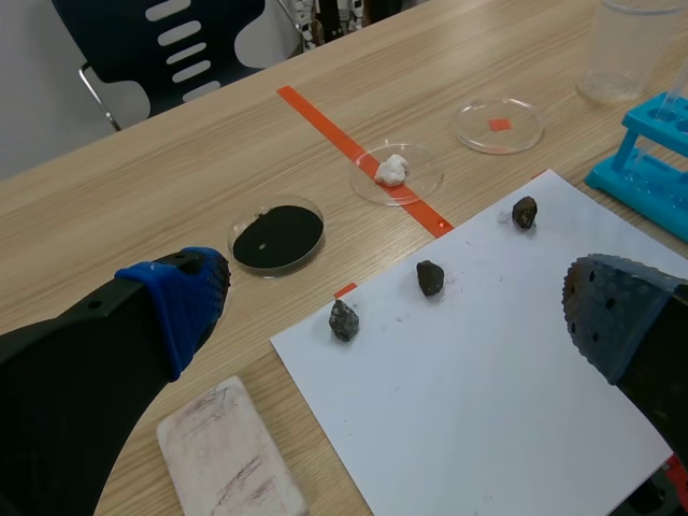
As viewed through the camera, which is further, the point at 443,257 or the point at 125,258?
the point at 125,258

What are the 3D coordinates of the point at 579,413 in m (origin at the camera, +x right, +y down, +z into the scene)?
(0.146, 0.093, 0.263)

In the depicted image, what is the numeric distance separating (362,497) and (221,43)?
116.1 cm

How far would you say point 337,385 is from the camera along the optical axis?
29.2 cm

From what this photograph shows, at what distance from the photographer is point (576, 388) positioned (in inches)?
10.75

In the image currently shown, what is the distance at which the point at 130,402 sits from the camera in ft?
0.269

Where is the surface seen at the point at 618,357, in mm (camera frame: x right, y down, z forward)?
(57, 19, 88)

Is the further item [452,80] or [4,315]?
[452,80]

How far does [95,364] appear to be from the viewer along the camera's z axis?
72 millimetres

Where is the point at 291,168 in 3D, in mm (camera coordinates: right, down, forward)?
(-59, -102, 444)

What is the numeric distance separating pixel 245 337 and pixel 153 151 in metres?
0.295

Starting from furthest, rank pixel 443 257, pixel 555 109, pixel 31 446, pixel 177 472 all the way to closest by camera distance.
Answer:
1. pixel 555 109
2. pixel 443 257
3. pixel 177 472
4. pixel 31 446

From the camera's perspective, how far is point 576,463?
247mm

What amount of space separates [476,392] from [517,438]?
0.036 metres

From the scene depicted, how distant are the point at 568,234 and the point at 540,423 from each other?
163 millimetres

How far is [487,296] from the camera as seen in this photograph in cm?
32.2

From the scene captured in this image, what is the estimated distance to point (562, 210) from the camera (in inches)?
14.34

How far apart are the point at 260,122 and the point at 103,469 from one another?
1.581 feet

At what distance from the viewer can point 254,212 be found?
0.409 m

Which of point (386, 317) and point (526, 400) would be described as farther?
point (386, 317)

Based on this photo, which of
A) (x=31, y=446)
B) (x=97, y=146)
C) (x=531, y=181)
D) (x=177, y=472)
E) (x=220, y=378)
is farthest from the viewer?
(x=97, y=146)

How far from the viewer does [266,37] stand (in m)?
1.401

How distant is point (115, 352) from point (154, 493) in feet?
0.782
